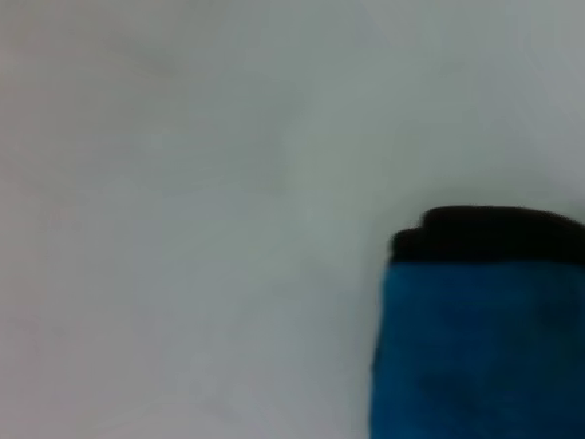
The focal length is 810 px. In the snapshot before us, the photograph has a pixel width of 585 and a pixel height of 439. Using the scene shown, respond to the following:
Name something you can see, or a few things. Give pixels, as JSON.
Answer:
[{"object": "rag", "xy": [534, 372]}]

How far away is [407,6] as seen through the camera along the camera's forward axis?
248 mm

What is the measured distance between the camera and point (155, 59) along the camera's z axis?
0.24m

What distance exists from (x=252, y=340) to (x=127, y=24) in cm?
10.4

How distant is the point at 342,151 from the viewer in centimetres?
23.4

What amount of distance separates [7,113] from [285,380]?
0.11 metres

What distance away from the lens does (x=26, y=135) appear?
0.24m

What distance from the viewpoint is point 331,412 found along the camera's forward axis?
0.21m

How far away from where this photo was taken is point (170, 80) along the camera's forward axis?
242 millimetres

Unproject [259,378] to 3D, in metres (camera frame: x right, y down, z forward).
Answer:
(-0.009, 0.042, 0.215)

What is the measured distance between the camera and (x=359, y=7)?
0.25m

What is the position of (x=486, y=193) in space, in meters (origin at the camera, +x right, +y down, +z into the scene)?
(0.055, -0.007, 0.228)

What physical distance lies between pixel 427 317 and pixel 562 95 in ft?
0.26

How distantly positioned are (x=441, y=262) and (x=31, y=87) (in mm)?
129

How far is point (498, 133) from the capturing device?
234mm
